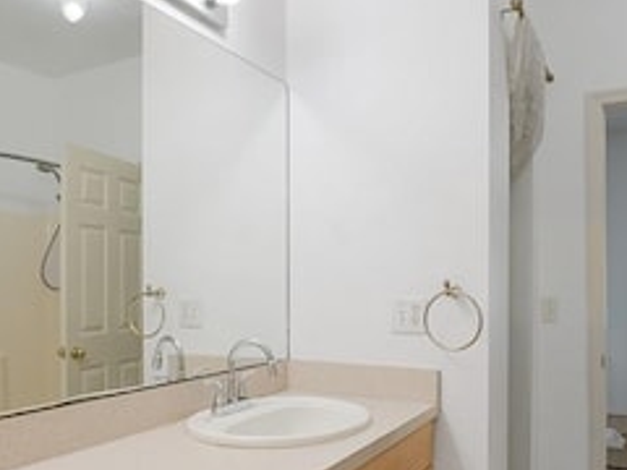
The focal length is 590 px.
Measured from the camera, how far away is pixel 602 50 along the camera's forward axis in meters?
2.55

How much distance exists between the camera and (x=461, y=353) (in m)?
1.74

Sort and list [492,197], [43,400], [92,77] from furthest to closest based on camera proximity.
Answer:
[492,197] > [92,77] > [43,400]

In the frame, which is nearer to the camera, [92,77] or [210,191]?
[92,77]

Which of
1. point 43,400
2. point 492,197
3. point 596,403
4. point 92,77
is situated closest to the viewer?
point 43,400

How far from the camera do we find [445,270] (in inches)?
69.8

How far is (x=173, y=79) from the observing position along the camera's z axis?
1741mm

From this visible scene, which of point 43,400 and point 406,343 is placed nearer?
point 43,400

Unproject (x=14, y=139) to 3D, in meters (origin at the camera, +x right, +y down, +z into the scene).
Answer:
(-0.64, -0.20, 1.30)

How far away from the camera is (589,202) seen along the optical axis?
2.50 meters

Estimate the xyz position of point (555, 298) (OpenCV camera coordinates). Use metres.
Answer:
(1.07, 0.30, 2.56)

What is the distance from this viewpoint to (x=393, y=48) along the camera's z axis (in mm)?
1934

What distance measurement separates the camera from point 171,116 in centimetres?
175

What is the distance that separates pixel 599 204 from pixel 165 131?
1.82 m

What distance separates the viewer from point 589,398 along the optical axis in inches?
94.7

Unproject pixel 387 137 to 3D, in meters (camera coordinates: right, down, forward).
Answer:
(0.24, -0.30, 1.91)

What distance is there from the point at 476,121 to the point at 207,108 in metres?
0.82

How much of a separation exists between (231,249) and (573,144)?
63.8 inches

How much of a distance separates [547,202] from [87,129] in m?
1.95

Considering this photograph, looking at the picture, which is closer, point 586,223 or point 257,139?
point 257,139

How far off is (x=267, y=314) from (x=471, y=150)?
2.72 ft

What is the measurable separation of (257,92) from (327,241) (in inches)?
21.9

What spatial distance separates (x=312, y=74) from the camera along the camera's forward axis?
2.07m
